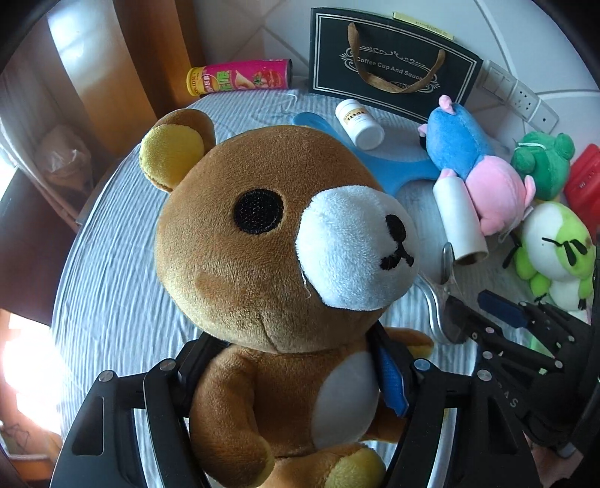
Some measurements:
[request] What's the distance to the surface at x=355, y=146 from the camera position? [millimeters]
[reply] The surface at x=355, y=146 sits about 279 millimeters away.
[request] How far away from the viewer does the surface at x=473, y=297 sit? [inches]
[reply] That's 8.0 inches.
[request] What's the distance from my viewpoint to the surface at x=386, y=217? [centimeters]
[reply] It's 6.6 centimeters away.
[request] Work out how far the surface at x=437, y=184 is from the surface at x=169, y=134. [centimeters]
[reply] About 27.9 centimeters.
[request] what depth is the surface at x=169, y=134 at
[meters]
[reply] It's 0.078 meters away.
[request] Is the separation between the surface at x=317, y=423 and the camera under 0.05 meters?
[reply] No.
